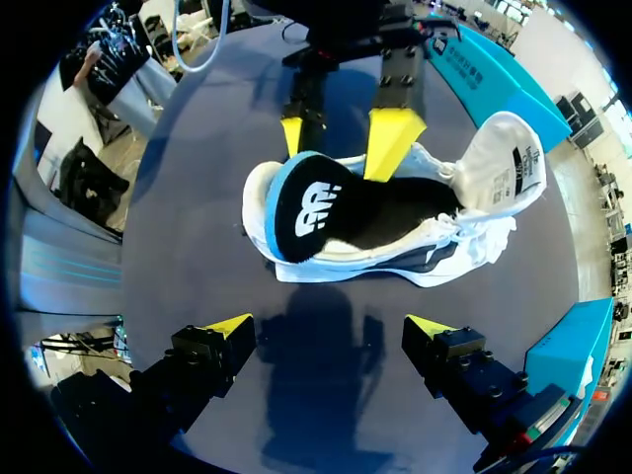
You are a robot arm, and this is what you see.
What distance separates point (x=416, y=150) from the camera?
Around 121 mm.

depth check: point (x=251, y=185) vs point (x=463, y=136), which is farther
Point (x=463, y=136).

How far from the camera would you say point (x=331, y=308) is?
Around 208 mm.

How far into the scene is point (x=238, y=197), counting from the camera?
Around 230 mm.

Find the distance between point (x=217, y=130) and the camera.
Around 254 mm.

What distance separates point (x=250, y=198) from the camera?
Around 106 mm.

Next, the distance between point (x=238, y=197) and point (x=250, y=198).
Around 145 mm.

